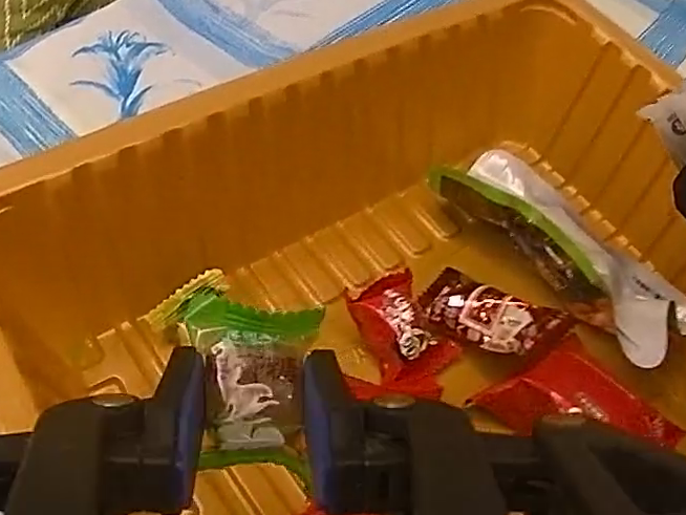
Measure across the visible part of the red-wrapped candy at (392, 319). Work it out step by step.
True size ≈ 3.7 cm
Edge pixels: (371, 285), (428, 375)
Size in pixels = √((428 - 371)² + (375 - 285)²) = 107 px
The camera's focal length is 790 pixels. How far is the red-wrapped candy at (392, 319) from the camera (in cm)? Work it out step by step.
Distance = focal length · true size / size in pixels = 790 · 3.7 / 107 = 27.3 cm
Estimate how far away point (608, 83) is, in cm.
30.0
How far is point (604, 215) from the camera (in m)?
0.31
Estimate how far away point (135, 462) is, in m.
0.10
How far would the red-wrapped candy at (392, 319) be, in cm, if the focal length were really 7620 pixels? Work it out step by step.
Distance = focal length · true size / size in pixels = 7620 · 3.7 / 107 = 263.5 cm
